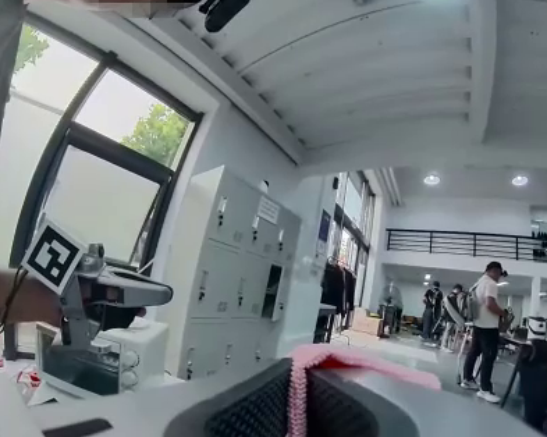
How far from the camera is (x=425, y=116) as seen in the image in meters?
1.57

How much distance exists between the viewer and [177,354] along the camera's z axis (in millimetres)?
949

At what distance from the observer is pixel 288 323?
5.336 ft

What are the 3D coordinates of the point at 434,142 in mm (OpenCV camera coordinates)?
(1429, -752, 1585)

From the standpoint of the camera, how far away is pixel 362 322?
4479 millimetres

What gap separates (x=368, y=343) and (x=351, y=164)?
11.544 ft

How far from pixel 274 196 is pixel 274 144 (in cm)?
58.4

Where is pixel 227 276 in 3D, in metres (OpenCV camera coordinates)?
(-0.284, 0.344, 1.235)

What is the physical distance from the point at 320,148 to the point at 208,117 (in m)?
1.30

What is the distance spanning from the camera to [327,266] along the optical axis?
3205mm

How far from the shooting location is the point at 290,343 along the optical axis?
5.263ft

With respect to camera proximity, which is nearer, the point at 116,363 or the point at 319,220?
the point at 116,363

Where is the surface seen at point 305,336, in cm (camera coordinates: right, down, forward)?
(29.1, 111.3, 177.2)

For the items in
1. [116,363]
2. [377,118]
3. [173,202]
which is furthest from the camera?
[377,118]

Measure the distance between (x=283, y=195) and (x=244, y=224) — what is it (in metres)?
1.10

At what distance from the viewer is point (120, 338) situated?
47.0cm

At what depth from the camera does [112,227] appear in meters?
1.40

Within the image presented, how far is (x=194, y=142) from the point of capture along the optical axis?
1.76m

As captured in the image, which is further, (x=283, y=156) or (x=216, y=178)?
(x=283, y=156)

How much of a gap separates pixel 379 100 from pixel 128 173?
2113mm

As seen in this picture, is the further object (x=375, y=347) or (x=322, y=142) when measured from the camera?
(x=375, y=347)

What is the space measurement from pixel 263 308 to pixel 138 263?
104.0cm

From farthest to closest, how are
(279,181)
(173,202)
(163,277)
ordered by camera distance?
(279,181) > (173,202) > (163,277)
